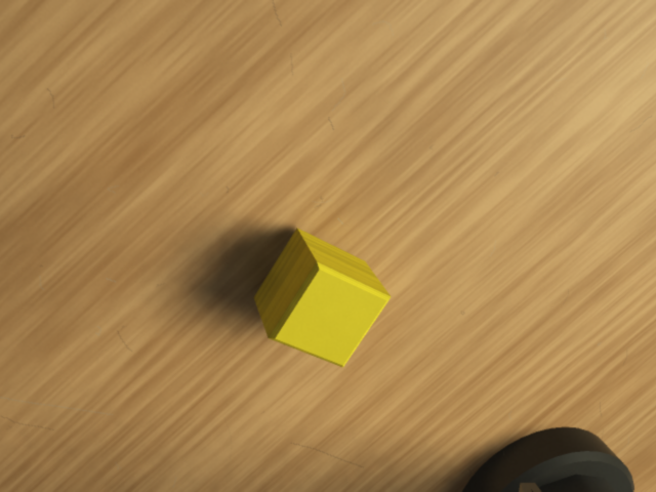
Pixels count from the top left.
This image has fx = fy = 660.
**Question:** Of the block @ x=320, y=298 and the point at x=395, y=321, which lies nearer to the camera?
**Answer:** The block @ x=320, y=298.

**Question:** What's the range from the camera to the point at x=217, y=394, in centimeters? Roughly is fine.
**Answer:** 25 cm.

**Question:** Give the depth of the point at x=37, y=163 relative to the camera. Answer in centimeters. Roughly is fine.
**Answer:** 20 cm.

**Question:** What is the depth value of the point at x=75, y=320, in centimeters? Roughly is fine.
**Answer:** 22 cm.

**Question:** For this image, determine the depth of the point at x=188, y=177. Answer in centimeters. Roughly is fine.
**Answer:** 21 cm.

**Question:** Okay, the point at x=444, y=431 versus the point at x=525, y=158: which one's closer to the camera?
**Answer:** The point at x=525, y=158.

